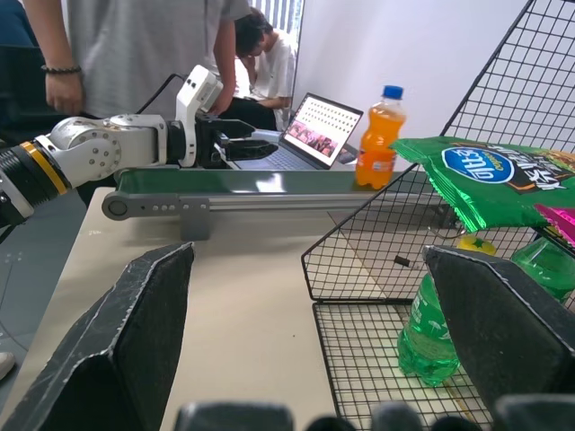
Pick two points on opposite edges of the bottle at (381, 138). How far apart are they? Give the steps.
Real span: about 15.0 cm
Edge pixels: (370, 184), (394, 86)
Apparent span = sqrt((394 - 370)^2 + (184 - 86)^2) = 101 px
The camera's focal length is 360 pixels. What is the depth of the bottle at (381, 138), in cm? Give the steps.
Depth = focal length * real span / apparent span = 360 * 15.0 / 101 = 53.5 cm
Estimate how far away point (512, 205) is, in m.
0.22
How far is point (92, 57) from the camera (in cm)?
87.0
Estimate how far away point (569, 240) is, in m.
0.18
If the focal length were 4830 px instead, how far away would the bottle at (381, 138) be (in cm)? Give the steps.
Depth = focal length * real span / apparent span = 4830 * 15.0 / 101 = 717.3 cm
